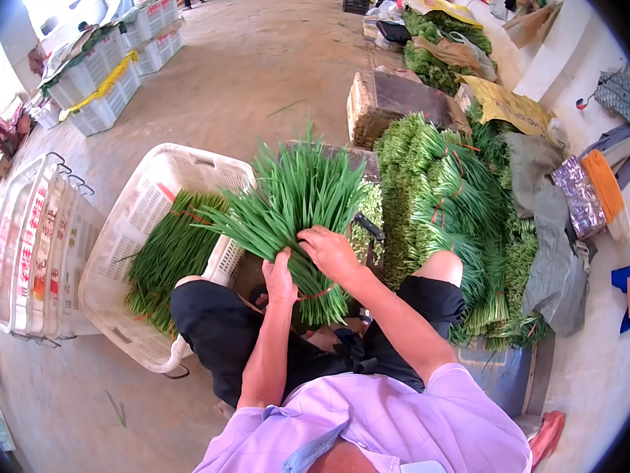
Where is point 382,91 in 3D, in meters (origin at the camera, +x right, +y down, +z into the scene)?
(0.338, -0.711, 1.002)

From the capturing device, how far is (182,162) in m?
0.783

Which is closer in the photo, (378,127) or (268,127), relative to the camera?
(378,127)

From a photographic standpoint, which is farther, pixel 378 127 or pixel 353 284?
pixel 378 127

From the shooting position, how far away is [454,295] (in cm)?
48.9

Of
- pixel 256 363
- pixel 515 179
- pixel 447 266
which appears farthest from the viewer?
pixel 515 179

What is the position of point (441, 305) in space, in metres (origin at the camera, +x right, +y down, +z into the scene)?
(0.292, 0.157, 0.488)

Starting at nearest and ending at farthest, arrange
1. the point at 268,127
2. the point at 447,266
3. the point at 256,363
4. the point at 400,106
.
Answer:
the point at 256,363
the point at 447,266
the point at 400,106
the point at 268,127

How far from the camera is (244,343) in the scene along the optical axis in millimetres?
437

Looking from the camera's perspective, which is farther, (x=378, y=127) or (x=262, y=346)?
(x=378, y=127)

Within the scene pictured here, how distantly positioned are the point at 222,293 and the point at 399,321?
0.365 meters

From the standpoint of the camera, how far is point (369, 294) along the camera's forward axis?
43.2cm

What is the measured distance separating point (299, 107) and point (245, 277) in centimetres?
101.9

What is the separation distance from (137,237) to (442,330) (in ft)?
3.521

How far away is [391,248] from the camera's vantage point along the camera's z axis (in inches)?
36.42

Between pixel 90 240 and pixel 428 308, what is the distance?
4.261 ft

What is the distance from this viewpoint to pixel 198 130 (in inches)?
46.02

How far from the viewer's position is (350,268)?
0.444 metres

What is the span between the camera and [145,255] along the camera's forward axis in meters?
0.784

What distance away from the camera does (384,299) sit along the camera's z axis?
0.427 metres

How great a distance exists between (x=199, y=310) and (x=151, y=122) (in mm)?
1490

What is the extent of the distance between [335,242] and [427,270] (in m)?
0.263

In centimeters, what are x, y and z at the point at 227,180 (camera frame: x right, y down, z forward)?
(-30.1, -19.5, 78.2)
